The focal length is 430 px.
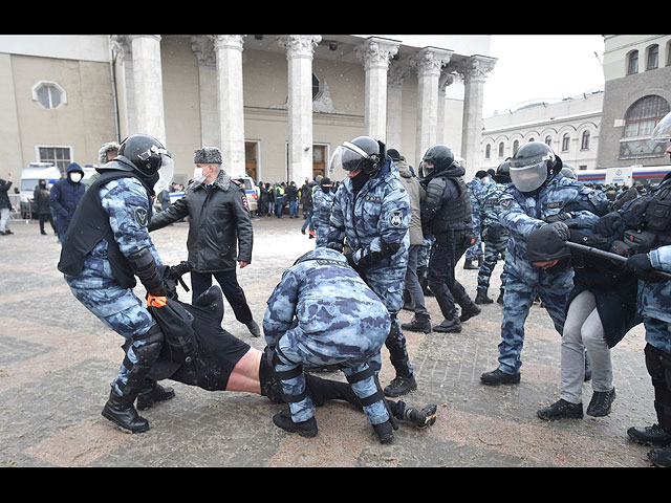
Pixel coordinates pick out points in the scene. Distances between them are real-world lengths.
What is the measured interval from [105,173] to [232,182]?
1.94 m

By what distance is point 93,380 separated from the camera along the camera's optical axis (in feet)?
12.2

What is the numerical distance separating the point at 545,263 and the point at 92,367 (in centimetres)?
398

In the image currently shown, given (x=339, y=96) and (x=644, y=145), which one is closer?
(x=339, y=96)

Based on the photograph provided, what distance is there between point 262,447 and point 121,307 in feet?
4.31

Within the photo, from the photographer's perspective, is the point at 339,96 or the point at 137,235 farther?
the point at 339,96

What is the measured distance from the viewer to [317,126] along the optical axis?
27000 mm

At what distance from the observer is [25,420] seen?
308 centimetres

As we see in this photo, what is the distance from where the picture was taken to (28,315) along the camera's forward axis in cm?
561

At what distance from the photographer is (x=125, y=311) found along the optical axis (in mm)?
2875

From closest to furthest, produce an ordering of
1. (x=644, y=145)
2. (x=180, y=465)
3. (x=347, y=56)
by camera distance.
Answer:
(x=180, y=465), (x=347, y=56), (x=644, y=145)

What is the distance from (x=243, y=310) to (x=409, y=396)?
2.16 m

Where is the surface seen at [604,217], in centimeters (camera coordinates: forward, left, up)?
(284, -177, 22)

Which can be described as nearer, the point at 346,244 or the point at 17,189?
the point at 346,244

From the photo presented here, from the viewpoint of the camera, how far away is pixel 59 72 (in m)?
22.5

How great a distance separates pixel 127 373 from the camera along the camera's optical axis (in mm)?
2914

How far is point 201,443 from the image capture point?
2805mm

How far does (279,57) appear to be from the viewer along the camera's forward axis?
81.0 ft

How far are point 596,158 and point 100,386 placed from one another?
48310mm

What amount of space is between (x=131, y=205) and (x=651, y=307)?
3287 mm

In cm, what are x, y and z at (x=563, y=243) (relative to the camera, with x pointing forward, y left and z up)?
(289, -153, 5)

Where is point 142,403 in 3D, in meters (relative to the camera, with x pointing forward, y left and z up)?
(3.26, 1.46, -1.15)

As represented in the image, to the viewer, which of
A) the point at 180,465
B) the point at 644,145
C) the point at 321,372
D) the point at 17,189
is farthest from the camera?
the point at 644,145
